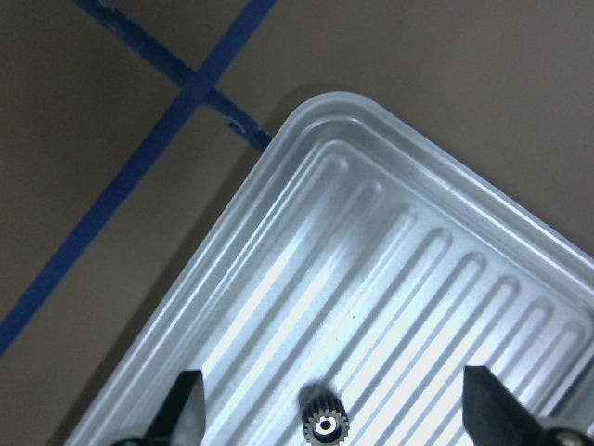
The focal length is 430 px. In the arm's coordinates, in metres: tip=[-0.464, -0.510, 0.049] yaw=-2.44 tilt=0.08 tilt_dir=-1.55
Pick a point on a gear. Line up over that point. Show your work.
Gear: pixel (325, 418)
Going straight down, the gripper lands at: (320, 343)
Error right in the image ≈ 0.001 m
Error up in the image ≈ -0.032 m
Image right, in the arm's axes = (cos(yaw), sin(yaw)) = (cos(-2.44), sin(-2.44)) = (-0.764, -0.645)
Image up, in the arm's axes = (-sin(yaw), cos(yaw)) = (0.645, -0.764)
Move = error right · image right + error up · image up = 0.001 · (-0.764, -0.645) + (-0.032) · (0.645, -0.764) = (-0.021, 0.024) m
New position = tip + move = (-0.464, -0.510) + (-0.021, 0.024) = (-0.485, -0.486) m
Distance to move = √((-0.021)² + 0.024²) = 0.032 m
Lined up before the move (within 0.02 m)? 0.032 ≥ 0.02, so no
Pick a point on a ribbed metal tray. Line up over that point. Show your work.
Ribbed metal tray: pixel (364, 268)
Going straight down, the gripper lands at: (320, 343)
Error right in the image ≈ 0.022 m
Error up in the image ≈ 0.035 m
Image right, in the arm's axes = (cos(yaw), sin(yaw)) = (cos(-2.44), sin(-2.44)) = (-0.764, -0.645)
Image up, in the arm's axes = (-sin(yaw), cos(yaw)) = (0.645, -0.764)
Move = error right · image right + error up · image up = 0.022 · (-0.764, -0.645) + 0.035 · (0.645, -0.764) = (0.006, -0.041) m
New position = tip + move = (-0.464, -0.510) + (0.006, -0.041) = (-0.458, -0.551) m
Distance to move = √(0.006² + (-0.041)²) = 0.041 m
Lined up before the move (within 0.02 m)? 0.041 ≥ 0.02, so no
